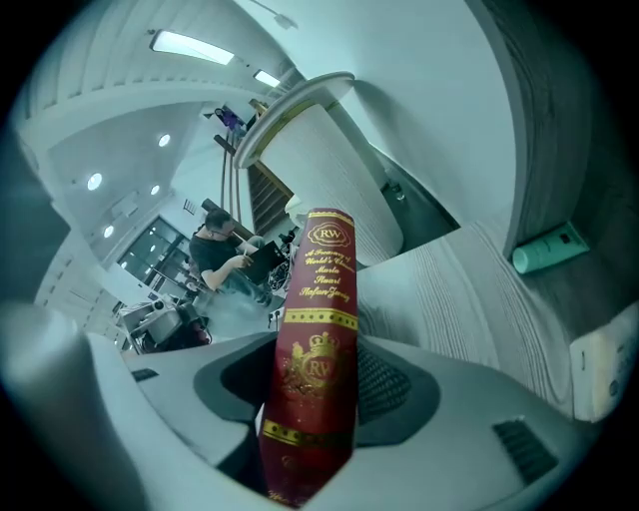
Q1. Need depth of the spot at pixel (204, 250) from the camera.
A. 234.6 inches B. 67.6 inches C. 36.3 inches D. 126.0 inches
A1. C

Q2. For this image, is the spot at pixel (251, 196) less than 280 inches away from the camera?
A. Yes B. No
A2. A

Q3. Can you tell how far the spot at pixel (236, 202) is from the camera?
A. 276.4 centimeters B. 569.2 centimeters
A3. A

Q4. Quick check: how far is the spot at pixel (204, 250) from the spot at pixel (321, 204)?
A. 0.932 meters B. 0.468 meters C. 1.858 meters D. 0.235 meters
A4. A

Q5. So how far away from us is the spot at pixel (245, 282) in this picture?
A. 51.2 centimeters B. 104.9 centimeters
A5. B

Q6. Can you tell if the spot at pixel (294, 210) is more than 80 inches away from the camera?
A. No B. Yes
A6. A

